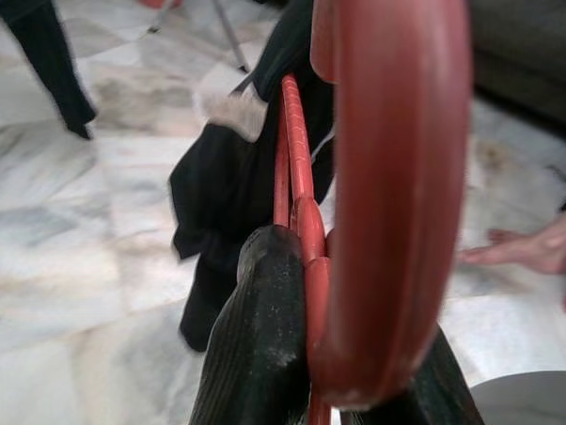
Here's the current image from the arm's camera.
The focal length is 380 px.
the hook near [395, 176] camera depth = 5 cm.
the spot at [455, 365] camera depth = 7 cm.
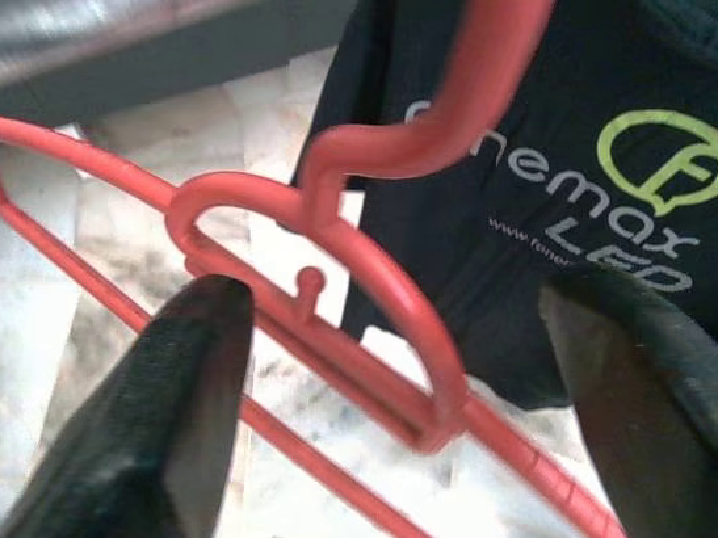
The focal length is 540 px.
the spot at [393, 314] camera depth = 13 cm.
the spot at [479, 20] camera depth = 7 cm.
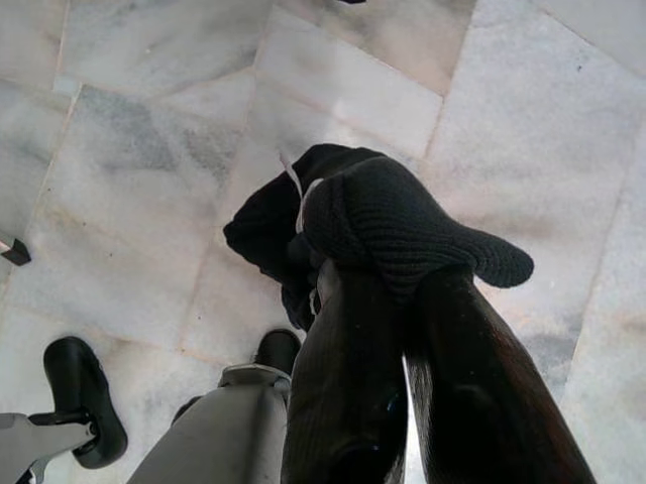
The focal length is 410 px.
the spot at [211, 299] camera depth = 64 cm.
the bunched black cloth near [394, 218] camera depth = 8 cm.
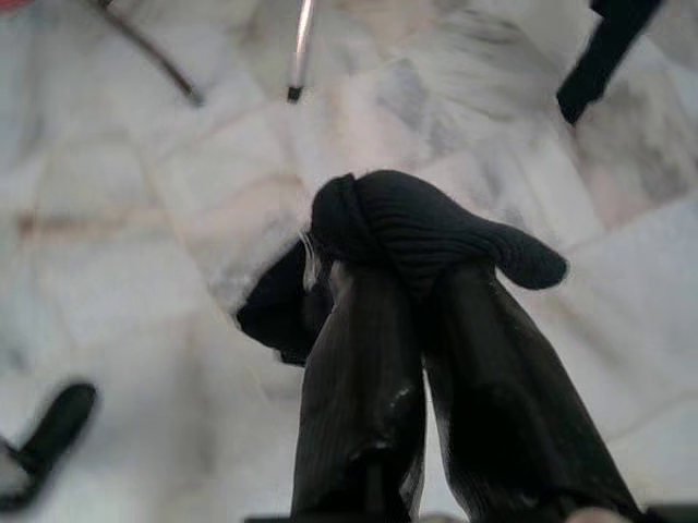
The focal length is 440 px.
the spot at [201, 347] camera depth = 74 cm.
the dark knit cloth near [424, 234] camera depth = 7 cm.
